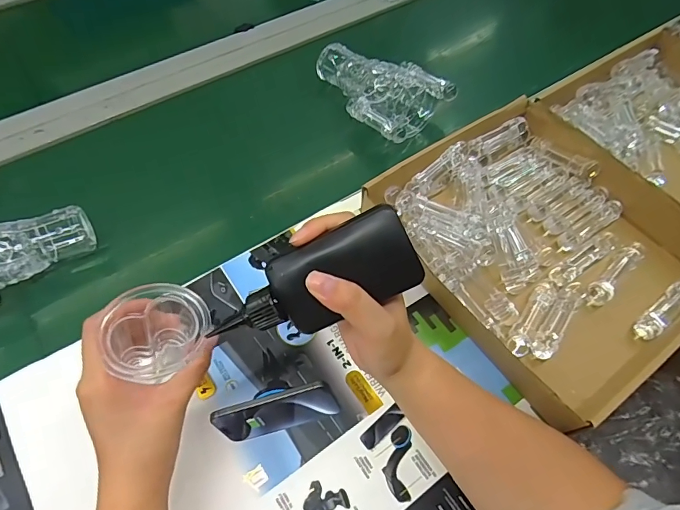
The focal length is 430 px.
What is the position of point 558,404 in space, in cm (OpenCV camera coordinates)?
(18.4, 12.6, 36.3)

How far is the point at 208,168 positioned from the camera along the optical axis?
0.69 meters

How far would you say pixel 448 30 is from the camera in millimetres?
1168

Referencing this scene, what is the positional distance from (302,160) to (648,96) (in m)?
0.52

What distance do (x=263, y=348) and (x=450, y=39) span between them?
1.08 m

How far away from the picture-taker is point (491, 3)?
3.632 ft

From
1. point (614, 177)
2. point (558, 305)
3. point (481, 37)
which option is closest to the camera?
point (558, 305)

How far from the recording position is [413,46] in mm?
1172

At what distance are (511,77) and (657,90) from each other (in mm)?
551

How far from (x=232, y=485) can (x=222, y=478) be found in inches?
0.41

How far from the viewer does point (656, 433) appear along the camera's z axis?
2.518ft

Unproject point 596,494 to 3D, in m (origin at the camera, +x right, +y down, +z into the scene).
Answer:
(0.189, 0.177, 0.318)

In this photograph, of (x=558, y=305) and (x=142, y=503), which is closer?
(x=142, y=503)

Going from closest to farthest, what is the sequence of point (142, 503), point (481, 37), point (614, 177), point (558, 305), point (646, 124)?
point (142, 503) → point (558, 305) → point (614, 177) → point (646, 124) → point (481, 37)

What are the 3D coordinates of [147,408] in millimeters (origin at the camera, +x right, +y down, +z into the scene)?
(-130, 103, 284)

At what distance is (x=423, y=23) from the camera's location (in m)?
1.15

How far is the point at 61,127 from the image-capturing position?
58.7 centimetres

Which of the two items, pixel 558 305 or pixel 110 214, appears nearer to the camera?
pixel 558 305

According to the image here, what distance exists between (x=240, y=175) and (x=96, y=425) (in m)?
0.50

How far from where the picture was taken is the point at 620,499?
1.038 ft

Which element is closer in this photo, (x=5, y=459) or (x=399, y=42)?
(x=5, y=459)

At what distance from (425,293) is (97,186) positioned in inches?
19.82

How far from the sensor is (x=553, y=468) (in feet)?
1.02
